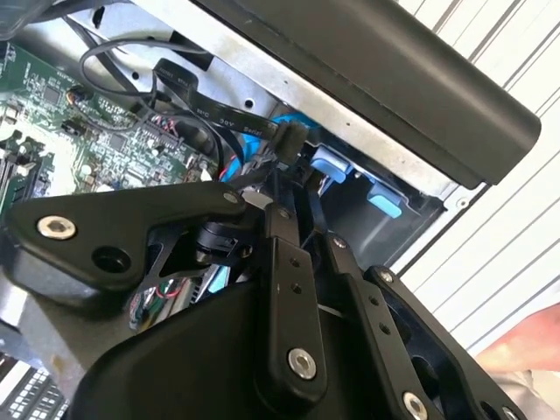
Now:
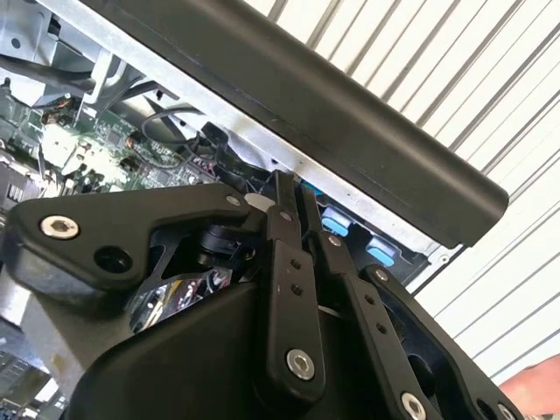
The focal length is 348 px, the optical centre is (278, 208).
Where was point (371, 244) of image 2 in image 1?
[373, 192]
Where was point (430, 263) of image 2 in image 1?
[445, 209]
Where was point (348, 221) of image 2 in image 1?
[346, 165]
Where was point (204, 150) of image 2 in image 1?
[163, 107]
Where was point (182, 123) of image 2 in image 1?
[135, 75]
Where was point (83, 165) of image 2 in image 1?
[17, 132]
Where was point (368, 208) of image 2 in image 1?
[373, 141]
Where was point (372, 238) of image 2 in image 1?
[374, 185]
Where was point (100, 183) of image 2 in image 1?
[40, 153]
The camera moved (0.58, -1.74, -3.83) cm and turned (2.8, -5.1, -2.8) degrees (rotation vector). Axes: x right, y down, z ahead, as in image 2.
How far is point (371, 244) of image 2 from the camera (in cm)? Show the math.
Same point in image 1: (373, 192)
Lens distortion: small
Corrected for the turn = (373, 192) rotated by (-2.8, 5.1, 2.8) degrees = (407, 214)
Parallax in x = 407 - 371 = 36 px
Pixels from centre = 407 - 278 = 129 px
Depth = (focal length · move right - pixels from centre · move ahead) / parallax = (348 · 0.58 - 129 · (-3.83)) / 36 = (201.84 - (-494.07)) / 36 = 695.91 / 36 = 19.3 cm
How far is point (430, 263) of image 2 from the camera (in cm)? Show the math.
Same point in image 1: (445, 209)
Lens distortion: small
Corrected for the turn = (445, 209) rotated by (-2.8, 5.1, 2.8) degrees = (485, 236)
Parallax in x = 485 - 430 = 55 px
Pixels from centre = 485 - 278 = 207 px
Depth = (focal length · move right - pixels from centre · move ahead) / parallax = (348 · 0.58 - 207 · (-3.83)) / 55 = (201.84 - (-792.81)) / 55 = 994.65 / 55 = 18.1 cm
